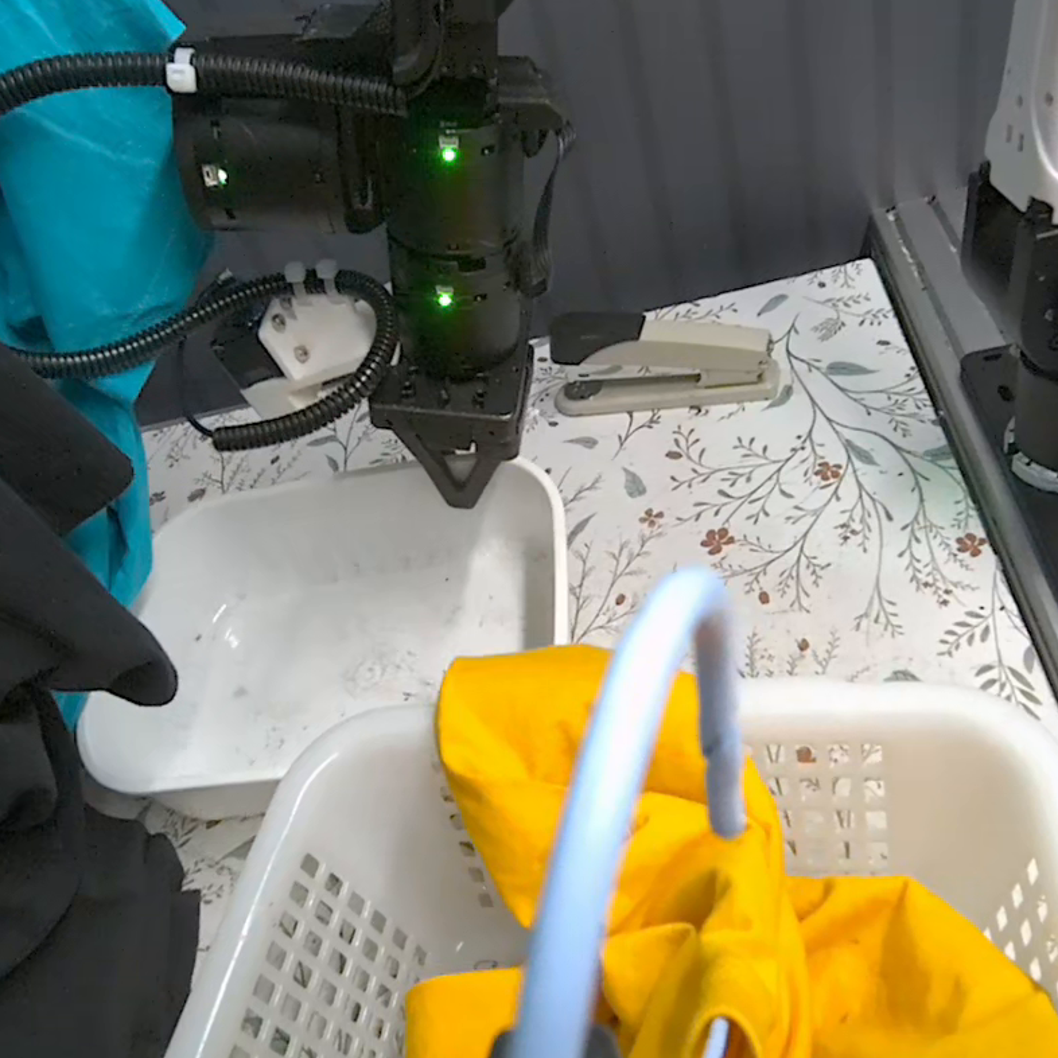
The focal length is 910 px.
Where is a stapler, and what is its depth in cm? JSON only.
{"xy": [650, 362], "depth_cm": 59.5}
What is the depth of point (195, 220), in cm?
33.7
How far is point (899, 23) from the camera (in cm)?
62.1
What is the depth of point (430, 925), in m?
0.366
